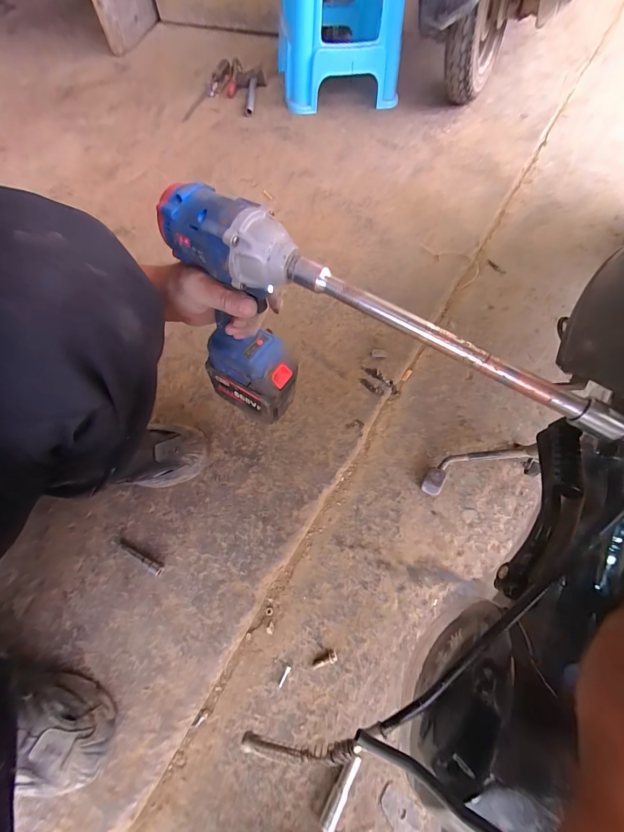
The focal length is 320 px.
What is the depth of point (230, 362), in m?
0.331
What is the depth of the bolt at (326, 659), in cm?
46.7
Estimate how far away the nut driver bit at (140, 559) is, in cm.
49.5
